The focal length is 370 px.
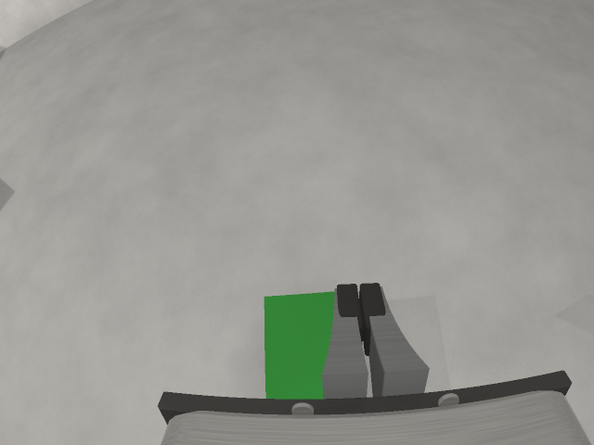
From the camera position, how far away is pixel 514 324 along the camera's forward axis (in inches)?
6.77

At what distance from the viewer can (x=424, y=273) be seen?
0.195 meters

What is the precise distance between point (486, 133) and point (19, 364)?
369mm

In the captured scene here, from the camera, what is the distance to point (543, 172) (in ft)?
0.722

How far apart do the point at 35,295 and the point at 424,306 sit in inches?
10.03

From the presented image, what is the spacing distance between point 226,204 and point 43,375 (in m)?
0.167

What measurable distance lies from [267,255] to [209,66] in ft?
0.684

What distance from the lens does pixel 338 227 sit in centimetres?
21.6

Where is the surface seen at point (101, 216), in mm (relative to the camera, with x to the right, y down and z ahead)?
(-141, -4, 243)

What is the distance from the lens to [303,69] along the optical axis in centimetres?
30.1

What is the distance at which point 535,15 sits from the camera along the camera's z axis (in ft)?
1.112

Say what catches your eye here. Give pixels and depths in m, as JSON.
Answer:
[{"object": "block", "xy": [297, 344], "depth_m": 0.162}]

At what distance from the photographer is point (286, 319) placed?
0.555 ft

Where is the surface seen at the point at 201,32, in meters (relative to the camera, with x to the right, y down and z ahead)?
(-0.106, -0.206, 0.360)

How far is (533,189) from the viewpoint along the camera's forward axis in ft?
0.702
